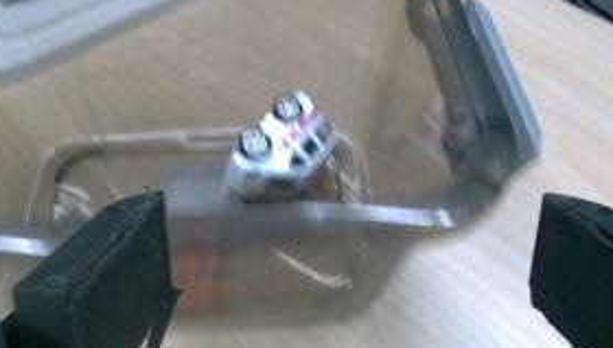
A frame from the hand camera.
true distance the point at [609, 75] to the point at [430, 99] (cm): 24.1
measured depth of the point at [592, 16] (cm): 38.8
depth order the point at [379, 147] vs the point at [27, 27] - farther: point at [27, 27]
the point at [294, 233] z-depth (cm): 11.9
